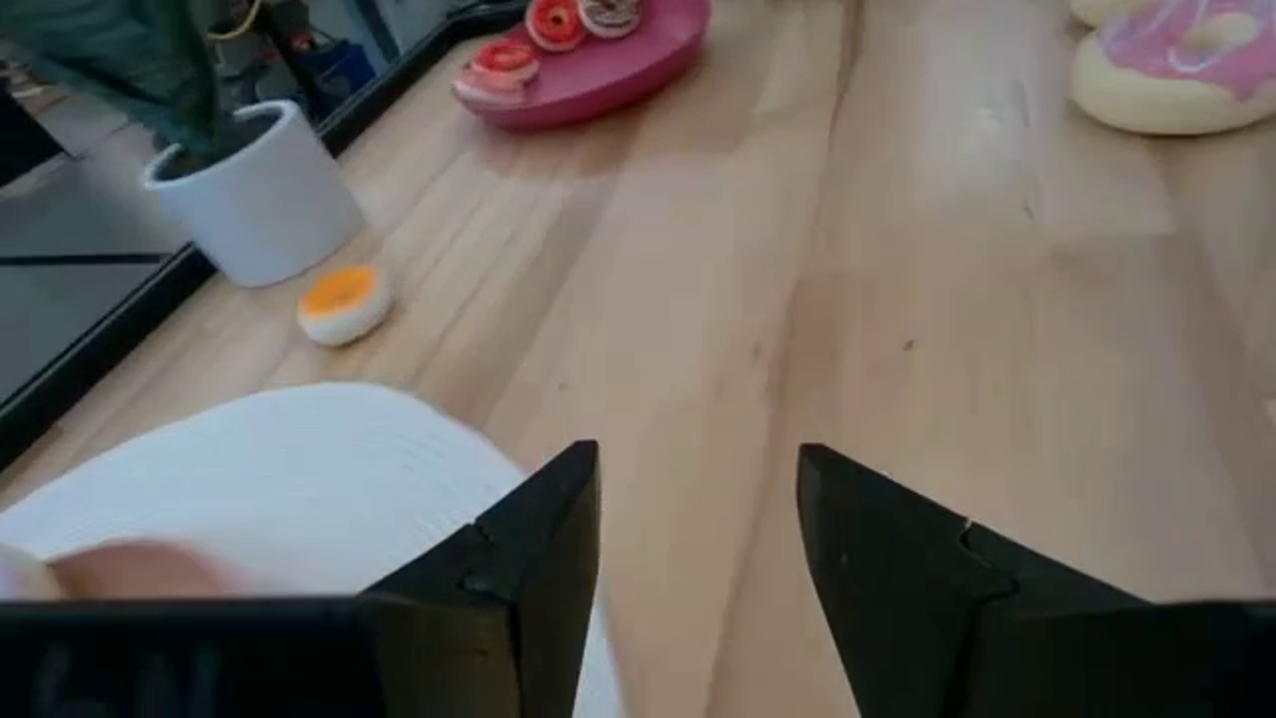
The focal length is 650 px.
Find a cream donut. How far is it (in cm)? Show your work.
Location: (343, 308)
Endpoints: (301, 327), (385, 285)
Apparent span = sqrt((385 - 301)^2 + (327 - 285)^2) = 94 px
Real span: about 4.5 cm
Depth = focal length * real span / apparent span = 650 * 4.5 / 94 = 31.1 cm
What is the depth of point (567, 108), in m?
0.415
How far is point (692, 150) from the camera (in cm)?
36.7
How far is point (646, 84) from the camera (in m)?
0.416
